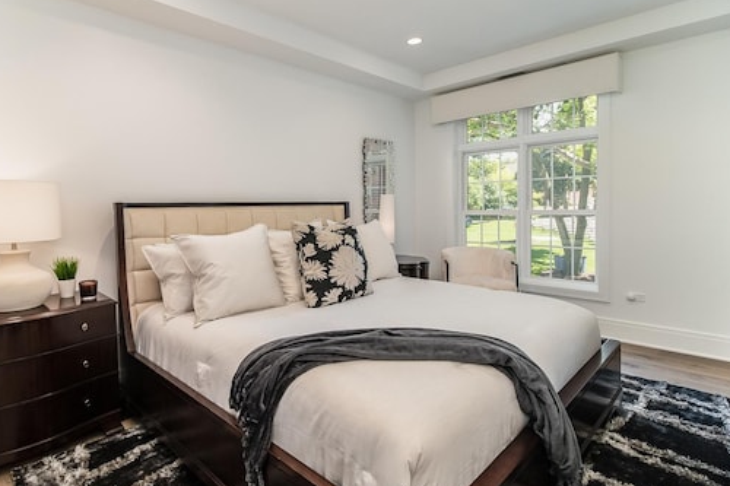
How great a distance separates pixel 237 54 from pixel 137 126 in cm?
101

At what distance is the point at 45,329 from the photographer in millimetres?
2025

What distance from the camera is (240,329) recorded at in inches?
79.9

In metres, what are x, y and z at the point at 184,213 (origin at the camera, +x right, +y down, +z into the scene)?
(-1.22, -0.20, 2.85)

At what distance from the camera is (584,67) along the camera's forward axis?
3.87 meters

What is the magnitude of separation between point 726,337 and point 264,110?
13.0 ft

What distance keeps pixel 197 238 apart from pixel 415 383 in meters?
1.50

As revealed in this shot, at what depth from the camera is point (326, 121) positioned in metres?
4.04

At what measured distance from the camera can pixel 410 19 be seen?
129 inches

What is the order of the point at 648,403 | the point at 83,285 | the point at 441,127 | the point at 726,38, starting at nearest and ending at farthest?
1. the point at 83,285
2. the point at 648,403
3. the point at 726,38
4. the point at 441,127

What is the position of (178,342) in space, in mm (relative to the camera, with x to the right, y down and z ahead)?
(-929, 493, 2113)

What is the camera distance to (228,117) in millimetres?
3258

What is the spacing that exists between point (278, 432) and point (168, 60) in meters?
2.58

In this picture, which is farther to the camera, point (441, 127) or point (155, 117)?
point (441, 127)

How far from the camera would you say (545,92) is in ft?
13.4

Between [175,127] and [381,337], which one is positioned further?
[175,127]

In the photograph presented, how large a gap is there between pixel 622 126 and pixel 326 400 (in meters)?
3.69

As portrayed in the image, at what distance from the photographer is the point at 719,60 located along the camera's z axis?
136 inches

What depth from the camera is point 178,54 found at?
9.66 feet

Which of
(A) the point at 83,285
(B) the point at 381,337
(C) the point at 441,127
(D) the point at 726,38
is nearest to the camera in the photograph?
(B) the point at 381,337

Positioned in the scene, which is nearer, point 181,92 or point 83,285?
point 83,285

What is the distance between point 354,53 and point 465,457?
11.1 ft

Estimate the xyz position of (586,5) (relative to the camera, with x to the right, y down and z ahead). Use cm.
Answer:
(156, -170, 322)
